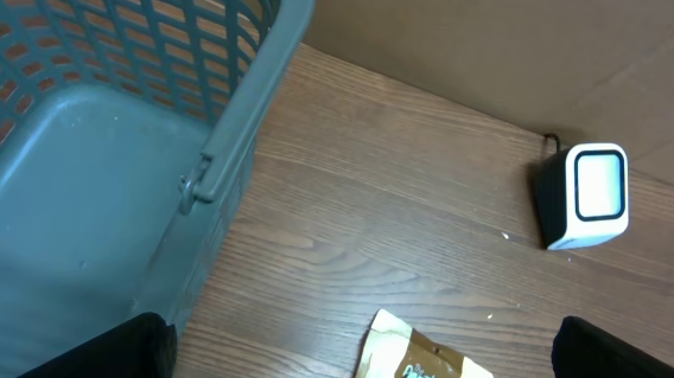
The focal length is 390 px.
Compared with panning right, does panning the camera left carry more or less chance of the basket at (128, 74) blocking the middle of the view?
more
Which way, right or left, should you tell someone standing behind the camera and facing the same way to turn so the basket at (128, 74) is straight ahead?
left
